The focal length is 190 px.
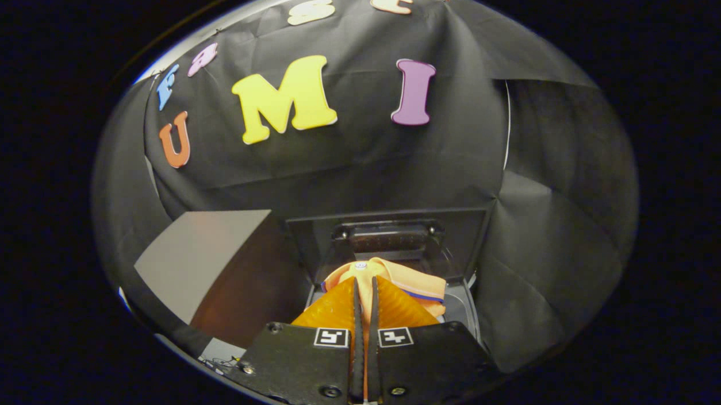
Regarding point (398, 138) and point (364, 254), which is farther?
point (398, 138)

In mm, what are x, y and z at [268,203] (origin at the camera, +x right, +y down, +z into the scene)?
(-392, 2, 723)

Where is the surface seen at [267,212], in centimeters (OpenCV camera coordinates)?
(-19.6, 2.3, 35.4)

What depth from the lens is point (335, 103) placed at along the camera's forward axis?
51.0 centimetres

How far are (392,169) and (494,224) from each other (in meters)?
0.485

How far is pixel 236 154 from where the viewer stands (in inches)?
22.99

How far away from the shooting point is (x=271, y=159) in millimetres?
614

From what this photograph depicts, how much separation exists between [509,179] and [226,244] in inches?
32.83

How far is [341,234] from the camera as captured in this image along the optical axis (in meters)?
0.306

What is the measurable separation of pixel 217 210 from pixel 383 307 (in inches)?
38.71

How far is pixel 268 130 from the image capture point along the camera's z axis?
21.17 inches

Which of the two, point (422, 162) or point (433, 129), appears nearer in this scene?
point (433, 129)

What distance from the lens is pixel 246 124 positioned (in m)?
0.509

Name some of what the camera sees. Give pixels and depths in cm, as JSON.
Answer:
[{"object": "open washing machine", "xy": [460, 305], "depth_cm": 29.6}]

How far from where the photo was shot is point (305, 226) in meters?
0.304

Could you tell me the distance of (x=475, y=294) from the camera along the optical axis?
666 mm

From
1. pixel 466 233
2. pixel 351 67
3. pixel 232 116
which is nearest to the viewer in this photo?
pixel 466 233

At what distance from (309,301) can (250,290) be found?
7.01 inches
